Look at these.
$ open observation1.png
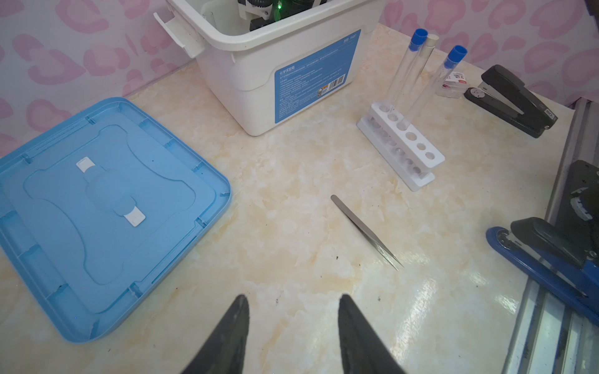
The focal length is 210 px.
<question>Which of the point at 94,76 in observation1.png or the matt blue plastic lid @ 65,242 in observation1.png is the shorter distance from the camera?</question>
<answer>matt blue plastic lid @ 65,242 in observation1.png</answer>
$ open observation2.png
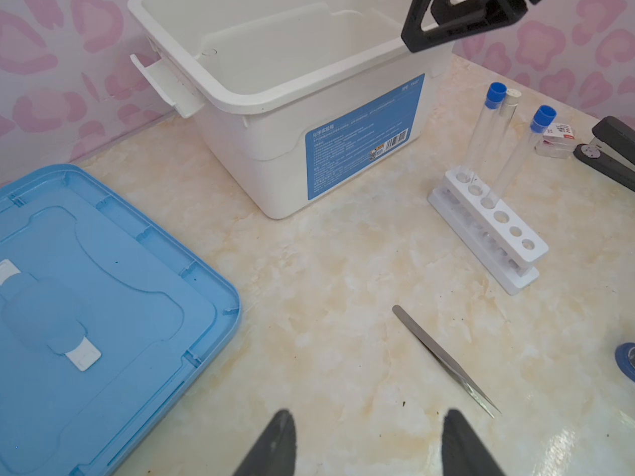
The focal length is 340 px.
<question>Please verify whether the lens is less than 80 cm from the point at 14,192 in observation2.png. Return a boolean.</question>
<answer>True</answer>
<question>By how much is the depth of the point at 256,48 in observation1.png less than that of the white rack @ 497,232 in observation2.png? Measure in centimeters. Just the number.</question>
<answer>9.7</answer>
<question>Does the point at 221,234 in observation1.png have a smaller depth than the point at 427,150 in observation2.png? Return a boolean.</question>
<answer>True</answer>
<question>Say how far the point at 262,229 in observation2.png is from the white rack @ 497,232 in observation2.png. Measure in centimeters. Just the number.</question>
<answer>27.1</answer>
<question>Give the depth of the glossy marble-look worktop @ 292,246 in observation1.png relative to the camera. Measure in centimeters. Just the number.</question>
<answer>29.6</answer>
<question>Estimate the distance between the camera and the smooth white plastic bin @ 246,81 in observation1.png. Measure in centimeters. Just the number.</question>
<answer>27.8</answer>
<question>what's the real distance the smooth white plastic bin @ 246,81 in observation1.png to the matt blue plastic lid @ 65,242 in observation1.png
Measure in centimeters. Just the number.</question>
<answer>32.0</answer>
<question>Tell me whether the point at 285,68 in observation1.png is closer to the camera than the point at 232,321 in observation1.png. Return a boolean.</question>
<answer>False</answer>
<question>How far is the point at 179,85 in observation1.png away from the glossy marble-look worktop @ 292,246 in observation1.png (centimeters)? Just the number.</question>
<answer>40.2</answer>
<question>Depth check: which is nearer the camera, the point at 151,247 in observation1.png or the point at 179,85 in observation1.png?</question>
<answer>point at 151,247 in observation1.png</answer>
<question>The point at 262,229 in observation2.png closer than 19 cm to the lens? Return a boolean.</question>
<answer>False</answer>
